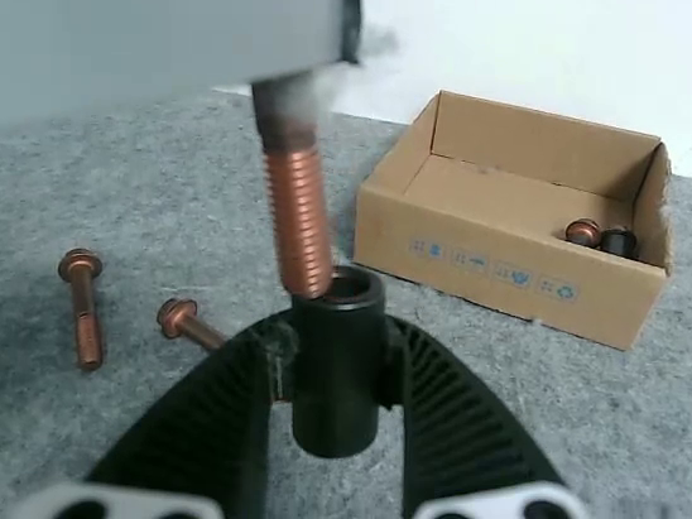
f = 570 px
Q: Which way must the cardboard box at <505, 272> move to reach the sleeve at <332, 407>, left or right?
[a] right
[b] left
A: [b] left
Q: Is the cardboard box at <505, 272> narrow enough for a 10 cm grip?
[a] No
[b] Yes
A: [a] No
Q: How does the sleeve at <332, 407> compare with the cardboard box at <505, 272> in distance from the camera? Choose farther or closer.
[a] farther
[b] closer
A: [b] closer
